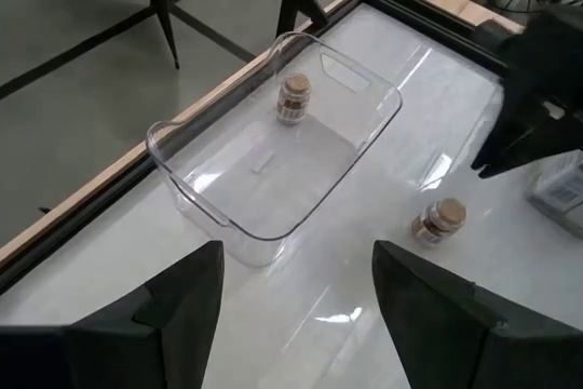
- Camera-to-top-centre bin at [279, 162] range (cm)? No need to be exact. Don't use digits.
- Forty-six centimetres
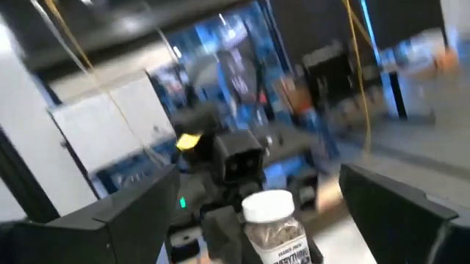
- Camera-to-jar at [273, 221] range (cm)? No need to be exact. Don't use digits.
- Nineteen centimetres
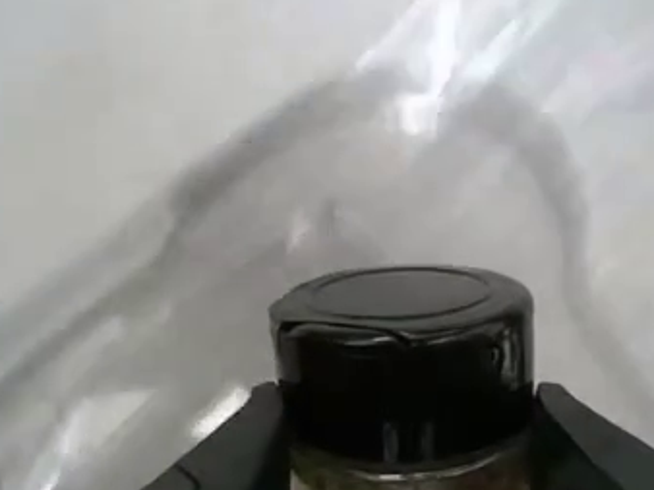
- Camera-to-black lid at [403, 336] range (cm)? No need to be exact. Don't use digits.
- Nine centimetres
